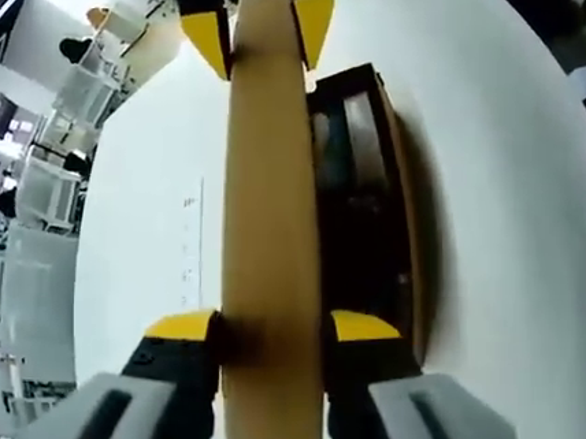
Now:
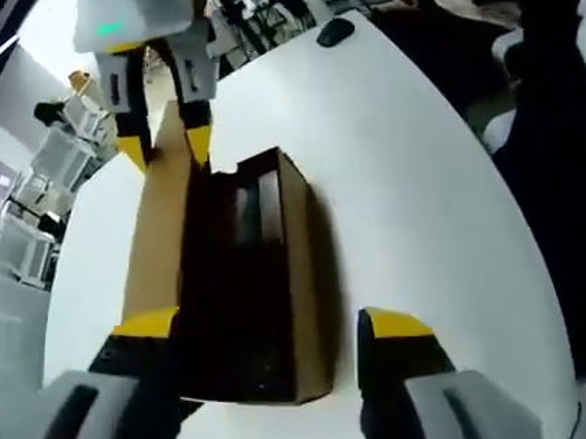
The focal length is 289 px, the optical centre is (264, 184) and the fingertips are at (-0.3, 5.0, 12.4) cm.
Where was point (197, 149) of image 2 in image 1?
[308, 35]
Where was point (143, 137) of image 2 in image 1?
[220, 17]
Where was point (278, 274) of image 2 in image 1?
[386, 216]
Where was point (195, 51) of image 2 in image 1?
out of view
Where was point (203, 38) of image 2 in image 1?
out of view
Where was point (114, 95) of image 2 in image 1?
out of view
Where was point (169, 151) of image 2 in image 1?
[260, 49]
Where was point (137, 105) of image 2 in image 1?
out of view
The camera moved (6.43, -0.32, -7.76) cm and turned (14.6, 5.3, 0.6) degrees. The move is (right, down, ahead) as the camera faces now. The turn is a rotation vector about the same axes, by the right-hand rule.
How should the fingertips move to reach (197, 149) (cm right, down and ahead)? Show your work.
Same point in image 1: (308, 35)
Lens distortion: large, but it mostly cancels out here
With the camera's turn undone = (308, 35) rotated by (-14.6, -5.3, -0.6) degrees = (277, 120)
Disparity in x = 277 - 197 = 80 px
Pixels from centre = 277 - 264 = 13 px
Depth = (focal length * move right - pixels from centre * move ahead) / disparity = (289 * 6.43 - 13 * (-7.76)) / 80 = (1858.27 - (-100.88)) / 80 = 1959.15 / 80 = 24.5 cm
Right of the camera ~ -5.8 cm
Down from the camera ~ -3.1 cm
Offset = (right, down, depth) - fingertips = (-5.8, -3.1, 24.5) - (-0.3, 5.0, 12.4) = (-5.5, -8.1, 12.1) cm
If I closed now, would that point be between the fingertips? no
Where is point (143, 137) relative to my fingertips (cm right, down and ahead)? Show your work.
Same point in image 1: (220, 17)
Lens distortion: too large to triangulate
Depth ~ 23.1 cm
Right of the camera ~ -10.5 cm
Down from the camera ~ -4.1 cm
Offset = (right, down, depth) - fingertips = (-10.5, -4.1, 23.1) - (-0.3, 5.0, 12.4) = (-10.2, -9.1, 10.7) cm
If I closed now, would that point be between the fingertips? no
